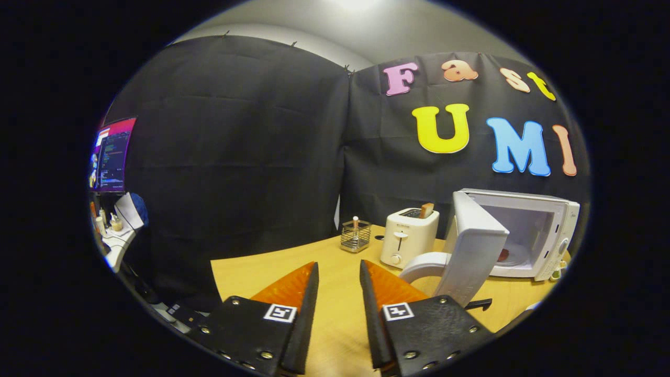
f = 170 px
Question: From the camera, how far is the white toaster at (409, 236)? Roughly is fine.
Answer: 391 mm

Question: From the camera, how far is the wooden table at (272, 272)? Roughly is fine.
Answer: 393 mm

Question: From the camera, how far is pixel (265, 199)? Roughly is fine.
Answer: 773 mm

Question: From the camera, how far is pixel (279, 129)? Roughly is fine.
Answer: 771 mm

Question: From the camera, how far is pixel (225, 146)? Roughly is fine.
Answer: 617 mm

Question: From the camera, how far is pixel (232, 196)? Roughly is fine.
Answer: 668 mm

